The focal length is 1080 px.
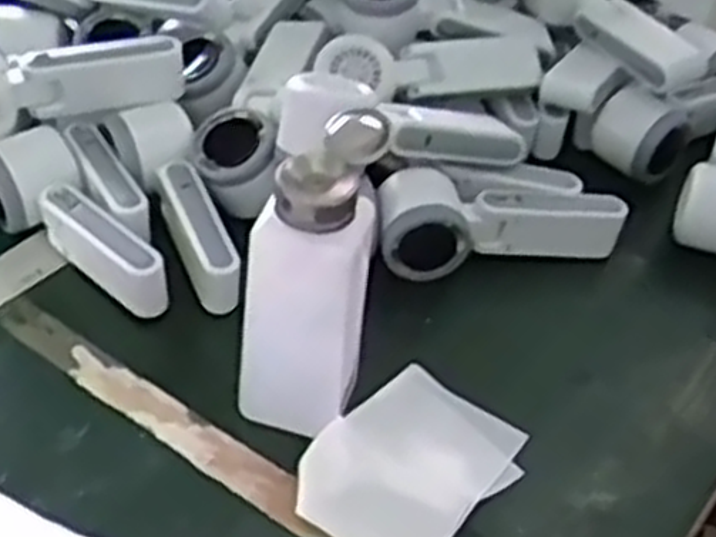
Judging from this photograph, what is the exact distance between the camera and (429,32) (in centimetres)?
80.1

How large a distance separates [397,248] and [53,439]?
0.245m

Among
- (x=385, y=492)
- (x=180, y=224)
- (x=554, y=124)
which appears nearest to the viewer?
(x=385, y=492)

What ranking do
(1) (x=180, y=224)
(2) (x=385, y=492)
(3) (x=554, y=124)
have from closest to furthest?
(2) (x=385, y=492)
(1) (x=180, y=224)
(3) (x=554, y=124)

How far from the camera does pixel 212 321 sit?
0.674 m

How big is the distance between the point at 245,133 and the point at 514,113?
0.207 meters

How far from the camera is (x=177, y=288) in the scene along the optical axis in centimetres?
67.9

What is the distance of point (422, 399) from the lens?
63.3 cm

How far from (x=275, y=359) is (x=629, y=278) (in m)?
0.293

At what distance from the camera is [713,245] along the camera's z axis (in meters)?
0.746

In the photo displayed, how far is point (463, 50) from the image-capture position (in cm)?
77.7

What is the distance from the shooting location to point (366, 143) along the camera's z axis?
535 millimetres

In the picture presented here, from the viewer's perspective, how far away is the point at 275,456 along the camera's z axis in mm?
604

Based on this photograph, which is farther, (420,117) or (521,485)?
(420,117)

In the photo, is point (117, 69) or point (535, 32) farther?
point (535, 32)

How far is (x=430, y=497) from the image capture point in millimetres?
585

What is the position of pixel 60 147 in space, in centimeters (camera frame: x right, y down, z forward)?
(-19.3, -7.8, 71.2)

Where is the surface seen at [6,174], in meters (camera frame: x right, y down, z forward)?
(-0.222, -0.059, 0.690)

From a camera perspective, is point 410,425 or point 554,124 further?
point 554,124

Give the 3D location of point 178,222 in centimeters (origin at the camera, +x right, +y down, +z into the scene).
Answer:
(-11.5, -2.9, 69.6)

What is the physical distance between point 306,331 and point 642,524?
223 mm

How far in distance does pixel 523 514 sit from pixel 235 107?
334mm

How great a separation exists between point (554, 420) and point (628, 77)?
0.292 metres
